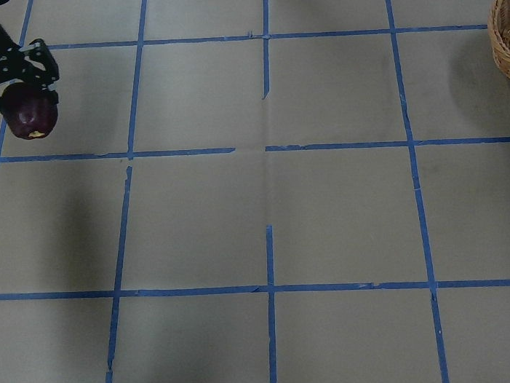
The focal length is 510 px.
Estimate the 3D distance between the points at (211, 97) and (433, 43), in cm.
42.8
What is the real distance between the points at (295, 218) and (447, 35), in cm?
46.0
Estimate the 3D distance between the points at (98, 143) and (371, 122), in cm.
48.7
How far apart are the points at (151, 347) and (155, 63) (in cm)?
51.1
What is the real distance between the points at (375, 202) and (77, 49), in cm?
63.6
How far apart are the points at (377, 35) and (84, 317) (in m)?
0.714
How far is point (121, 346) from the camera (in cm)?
76.4
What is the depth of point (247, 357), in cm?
74.6
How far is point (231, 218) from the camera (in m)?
0.836
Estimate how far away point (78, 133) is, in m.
0.915
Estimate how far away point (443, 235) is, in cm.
80.5
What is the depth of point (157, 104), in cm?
93.7
